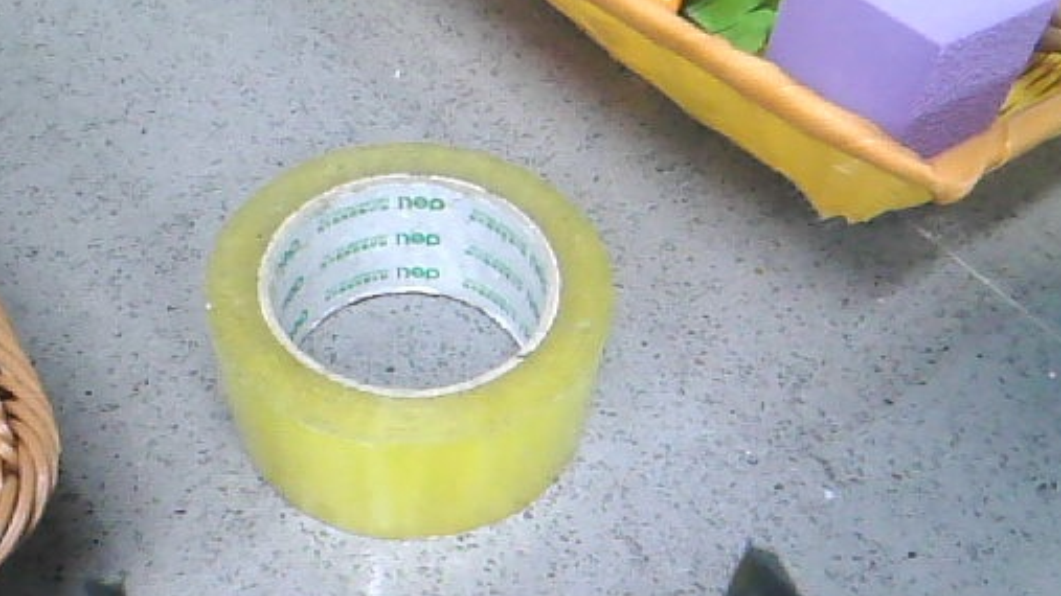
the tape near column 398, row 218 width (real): 10.1 centimetres.
